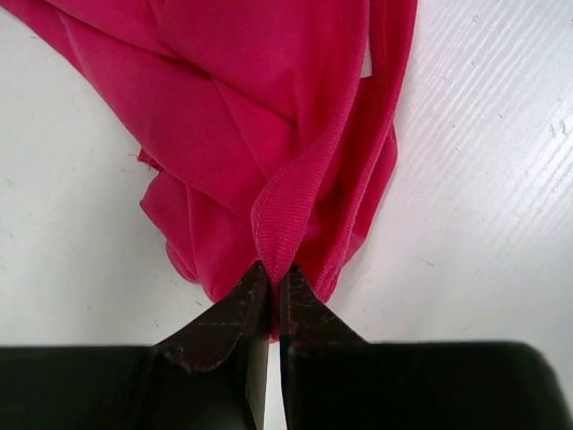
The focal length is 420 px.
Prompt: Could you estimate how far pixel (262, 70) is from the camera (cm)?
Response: 19.6 centimetres.

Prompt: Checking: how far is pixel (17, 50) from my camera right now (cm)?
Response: 24.9 centimetres.

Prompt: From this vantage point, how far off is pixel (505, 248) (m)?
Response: 0.207 metres.

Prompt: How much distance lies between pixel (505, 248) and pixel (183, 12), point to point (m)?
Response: 0.194 metres.

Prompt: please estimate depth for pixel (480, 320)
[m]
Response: 0.214 metres.

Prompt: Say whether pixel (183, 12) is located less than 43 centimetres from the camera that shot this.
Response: Yes.

